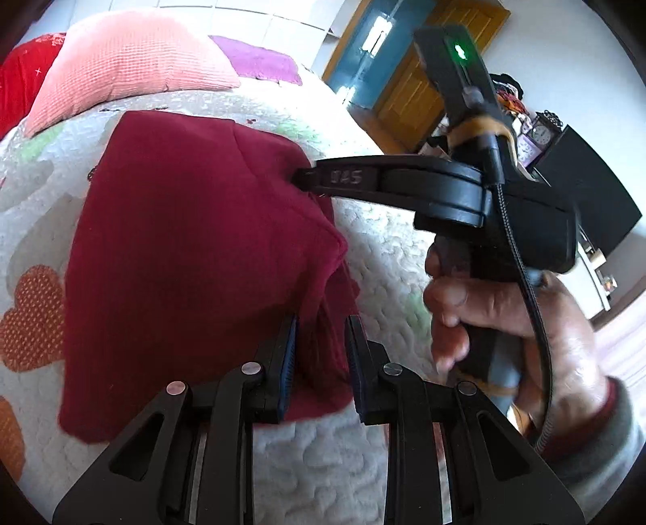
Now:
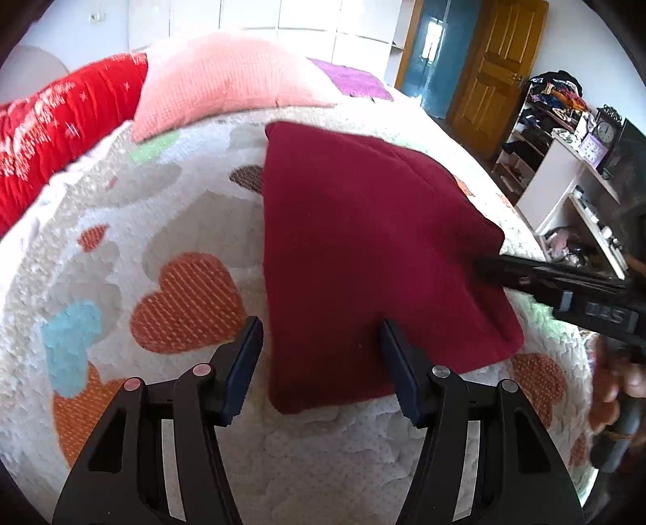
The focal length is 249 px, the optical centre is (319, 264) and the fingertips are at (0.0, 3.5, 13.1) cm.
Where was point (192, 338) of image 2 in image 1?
[33, 357]
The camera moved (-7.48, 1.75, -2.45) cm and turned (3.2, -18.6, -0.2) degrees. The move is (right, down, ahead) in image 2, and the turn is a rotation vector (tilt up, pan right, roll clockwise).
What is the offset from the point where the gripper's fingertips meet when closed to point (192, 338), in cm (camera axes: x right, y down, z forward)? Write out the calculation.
In image 1: (33, 357)
Lens distortion: too large to triangulate
Depth ≈ 14.5 cm
Right of the camera ≈ -8.4 cm
Down from the camera ≈ 4.9 cm
From the fingertips = (right, down, depth) - fingertips = (-8.4, 4.9, 14.5) - (0.0, 3.5, 13.1) = (-8.4, 1.4, 1.4) cm
If I closed now, would that point be between the fingertips? no
